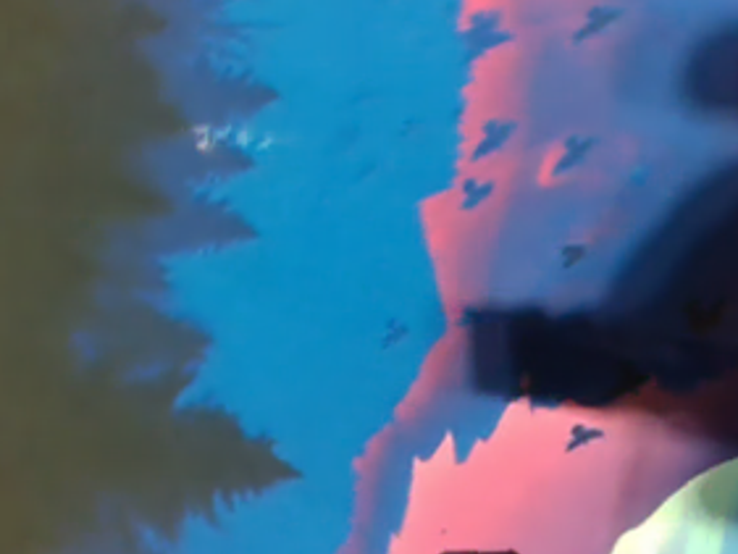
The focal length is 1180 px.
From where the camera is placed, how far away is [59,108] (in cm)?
41.8

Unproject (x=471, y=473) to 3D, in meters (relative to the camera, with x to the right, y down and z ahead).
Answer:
(0.037, 0.071, 0.430)

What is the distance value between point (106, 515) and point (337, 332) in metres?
0.11

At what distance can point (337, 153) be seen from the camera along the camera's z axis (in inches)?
16.44

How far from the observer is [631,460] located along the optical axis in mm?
427

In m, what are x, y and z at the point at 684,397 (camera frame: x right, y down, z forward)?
(0.110, 0.042, 0.423)

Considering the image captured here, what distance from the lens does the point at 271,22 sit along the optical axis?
0.41m

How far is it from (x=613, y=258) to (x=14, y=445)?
228 mm

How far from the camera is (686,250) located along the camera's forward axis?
41.8cm

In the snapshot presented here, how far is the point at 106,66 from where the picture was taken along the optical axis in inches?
16.38

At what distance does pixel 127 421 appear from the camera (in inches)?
17.04

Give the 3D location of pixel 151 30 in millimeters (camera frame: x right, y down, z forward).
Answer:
(-76, -87, 414)

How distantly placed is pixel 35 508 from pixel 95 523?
2.4cm

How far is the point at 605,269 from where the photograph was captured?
41.9 cm

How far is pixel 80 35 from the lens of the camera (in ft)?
1.36

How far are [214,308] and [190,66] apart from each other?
0.283 feet

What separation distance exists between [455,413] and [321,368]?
5.1 centimetres

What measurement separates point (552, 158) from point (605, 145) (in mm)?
18
